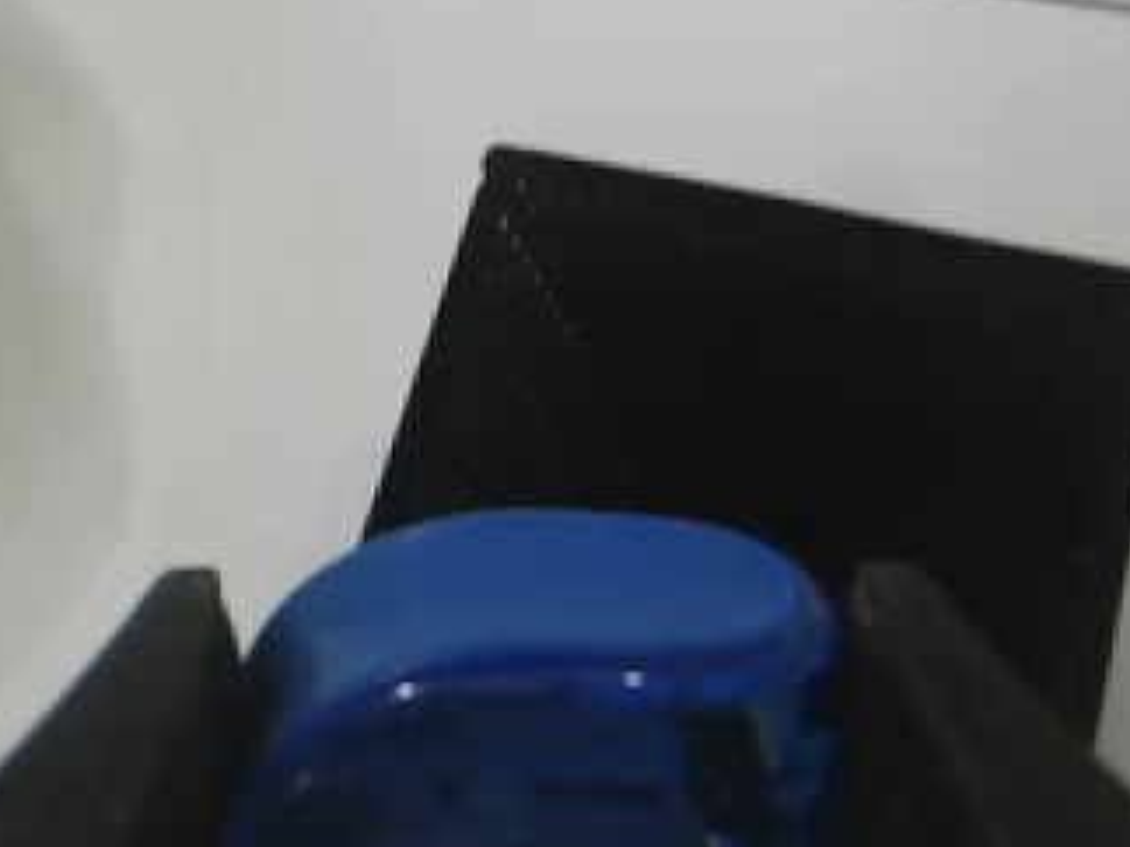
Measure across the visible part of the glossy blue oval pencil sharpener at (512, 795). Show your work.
Actual size ~ 3.3 cm
Endpoints: (254, 762), (816, 835)
Size in the image = sqrt((816 - 254)**2 + (835 - 762)**2) = 567 px
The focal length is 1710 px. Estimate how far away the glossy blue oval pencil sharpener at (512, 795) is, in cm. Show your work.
Distance = focal length * actual size / size in the image = 1710 * 3.3 / 567 = 10.0 cm
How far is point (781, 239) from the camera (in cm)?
17.3
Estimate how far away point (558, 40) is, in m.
0.317
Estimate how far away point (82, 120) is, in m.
0.335
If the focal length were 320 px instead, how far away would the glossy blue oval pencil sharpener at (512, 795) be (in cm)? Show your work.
Distance = focal length * actual size / size in the image = 320 * 3.3 / 567 = 1.9 cm
